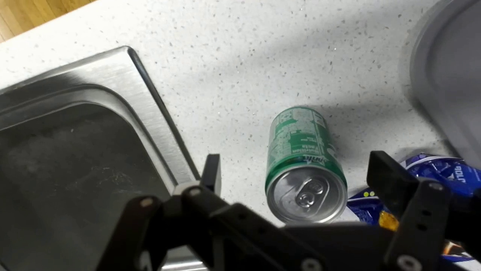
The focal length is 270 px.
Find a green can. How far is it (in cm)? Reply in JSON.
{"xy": [300, 139], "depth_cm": 20.3}
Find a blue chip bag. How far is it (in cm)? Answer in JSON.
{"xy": [447, 173], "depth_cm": 23.0}
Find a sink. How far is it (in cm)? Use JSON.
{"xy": [124, 75], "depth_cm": 27.1}
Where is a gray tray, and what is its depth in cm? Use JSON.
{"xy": [454, 79], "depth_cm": 23.6}
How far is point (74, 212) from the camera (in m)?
0.422
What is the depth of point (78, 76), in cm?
27.8
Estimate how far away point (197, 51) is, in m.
0.253
